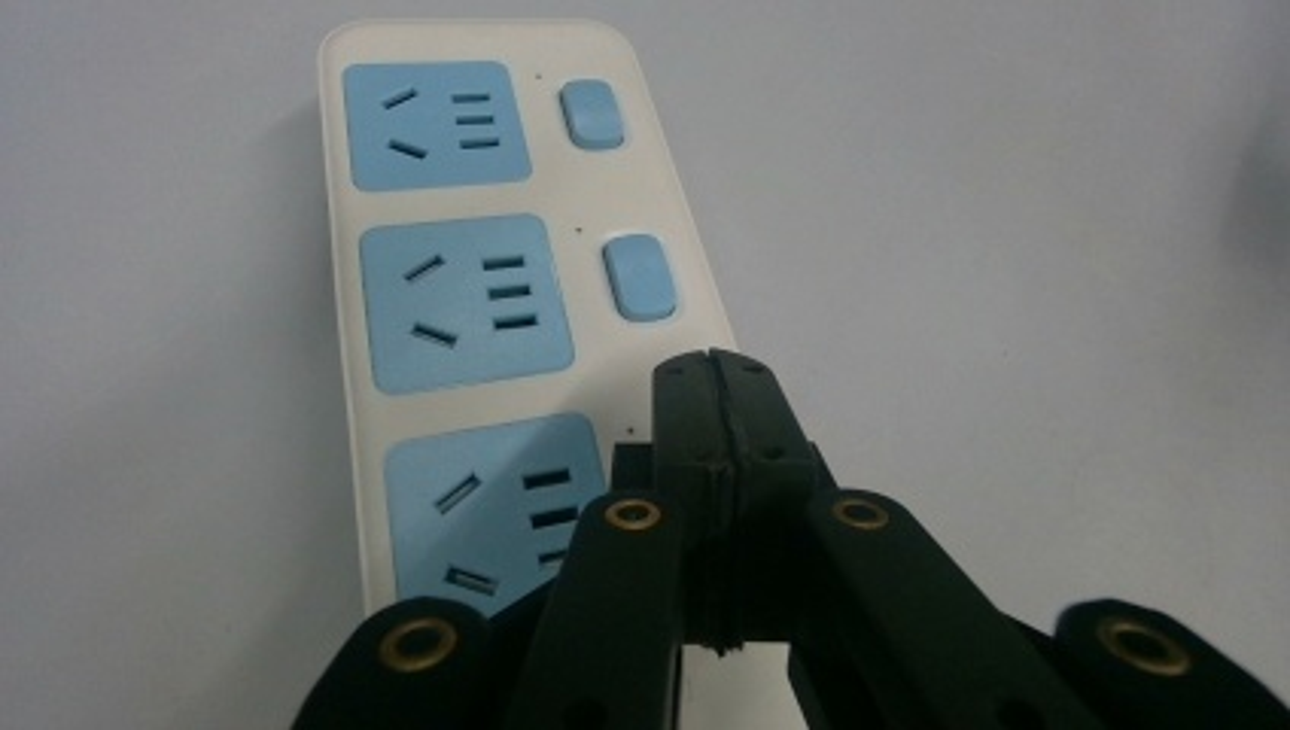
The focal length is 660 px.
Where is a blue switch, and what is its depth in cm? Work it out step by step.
Location: (640, 278)
Opposite edges: (613, 285), (669, 270)
Apparent size = √((669 - 613)² + (285 - 270)²) = 58 px
Real size ≈ 1.2 cm
Depth = focal length × real size / apparent size = 660 × 1.2 / 58 = 13.7 cm
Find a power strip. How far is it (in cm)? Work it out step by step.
Location: (470, 299)
Opposite edges: (342, 325), (715, 291)
Apparent size = √((715 - 342)² + (325 - 291)²) = 375 px
Real size ≈ 7.0 cm
Depth = focal length × real size / apparent size = 660 × 7.0 / 375 = 12.3 cm
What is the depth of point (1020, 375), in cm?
17.6
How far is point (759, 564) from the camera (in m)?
0.079
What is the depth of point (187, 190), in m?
0.149
